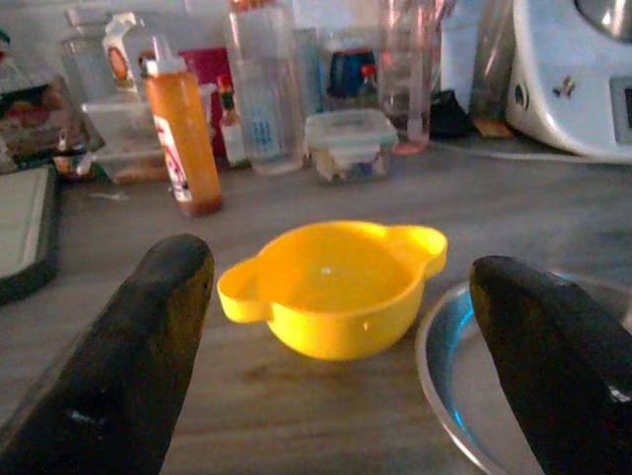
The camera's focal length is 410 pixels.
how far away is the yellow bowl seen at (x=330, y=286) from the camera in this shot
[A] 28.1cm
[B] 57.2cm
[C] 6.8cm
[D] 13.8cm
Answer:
[A] 28.1cm
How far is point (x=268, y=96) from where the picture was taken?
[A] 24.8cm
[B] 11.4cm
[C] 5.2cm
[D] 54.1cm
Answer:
[D] 54.1cm
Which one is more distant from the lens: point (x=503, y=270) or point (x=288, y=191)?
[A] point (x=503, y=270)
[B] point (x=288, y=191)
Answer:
[B] point (x=288, y=191)
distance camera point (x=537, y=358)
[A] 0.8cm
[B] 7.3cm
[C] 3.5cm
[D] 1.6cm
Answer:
[B] 7.3cm
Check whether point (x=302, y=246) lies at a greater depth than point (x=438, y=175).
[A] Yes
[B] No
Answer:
[B] No
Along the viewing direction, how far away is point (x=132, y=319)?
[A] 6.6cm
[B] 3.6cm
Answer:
[A] 6.6cm
